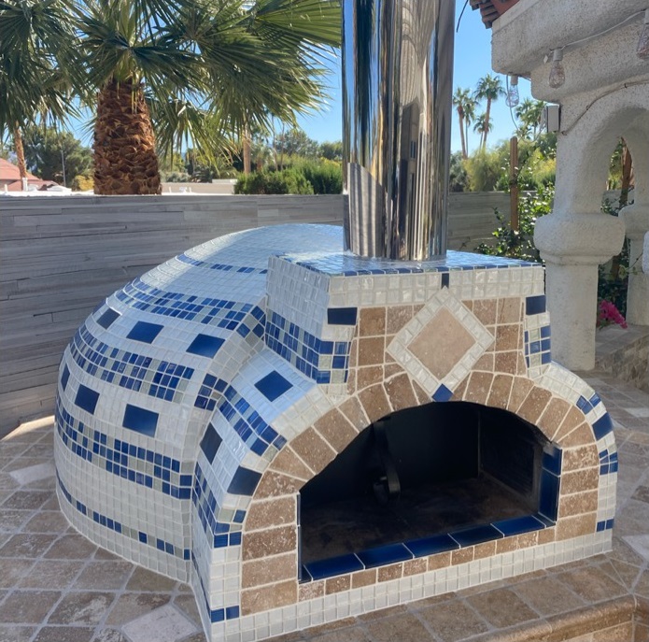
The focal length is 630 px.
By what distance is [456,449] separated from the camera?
3625 millimetres

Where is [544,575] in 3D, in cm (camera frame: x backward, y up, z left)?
(-293, -118, -102)

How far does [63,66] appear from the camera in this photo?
516 cm

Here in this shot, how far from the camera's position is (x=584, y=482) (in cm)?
296

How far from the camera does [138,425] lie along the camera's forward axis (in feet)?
9.45

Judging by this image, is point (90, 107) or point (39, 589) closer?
point (39, 589)

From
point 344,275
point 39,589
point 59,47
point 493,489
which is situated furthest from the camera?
point 59,47

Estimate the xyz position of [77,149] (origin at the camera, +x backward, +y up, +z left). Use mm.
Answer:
(-34375, 9300, 13416)

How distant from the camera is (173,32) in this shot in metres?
5.88

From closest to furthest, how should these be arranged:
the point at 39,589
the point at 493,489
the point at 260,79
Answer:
the point at 39,589 → the point at 493,489 → the point at 260,79

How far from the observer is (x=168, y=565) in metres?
2.91

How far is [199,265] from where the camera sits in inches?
144

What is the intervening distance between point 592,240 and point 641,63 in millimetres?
1643

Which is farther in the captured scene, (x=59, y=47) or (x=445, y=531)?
(x=59, y=47)

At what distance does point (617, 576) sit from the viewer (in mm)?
2893

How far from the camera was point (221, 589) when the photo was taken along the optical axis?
7.93ft

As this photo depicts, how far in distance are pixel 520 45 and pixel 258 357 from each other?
14.2 feet

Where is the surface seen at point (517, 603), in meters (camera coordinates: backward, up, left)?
(-2.73, -1.22, -0.83)

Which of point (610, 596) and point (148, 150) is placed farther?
point (148, 150)

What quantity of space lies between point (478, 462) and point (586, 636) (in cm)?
116

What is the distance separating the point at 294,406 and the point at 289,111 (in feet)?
15.9

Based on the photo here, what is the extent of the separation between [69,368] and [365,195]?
1895 millimetres

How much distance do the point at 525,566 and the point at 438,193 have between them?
1776 millimetres
